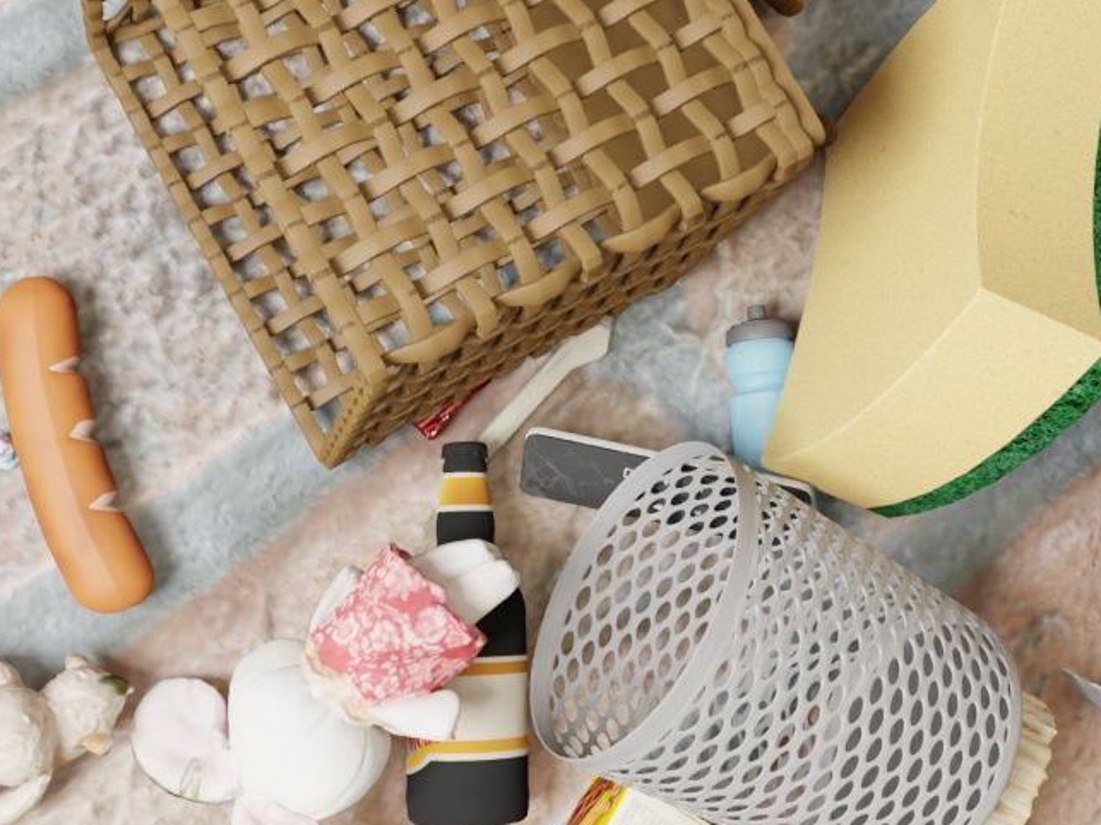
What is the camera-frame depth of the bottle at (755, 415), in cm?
83.7
